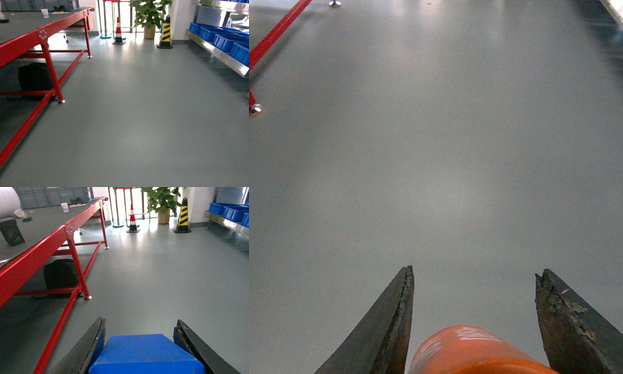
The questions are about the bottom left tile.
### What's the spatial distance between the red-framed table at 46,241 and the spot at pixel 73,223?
0.500 meters

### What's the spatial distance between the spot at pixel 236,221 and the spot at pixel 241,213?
0.112 meters

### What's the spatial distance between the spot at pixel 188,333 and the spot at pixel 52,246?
1.087 meters

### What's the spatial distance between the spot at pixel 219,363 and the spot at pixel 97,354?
0.055 meters

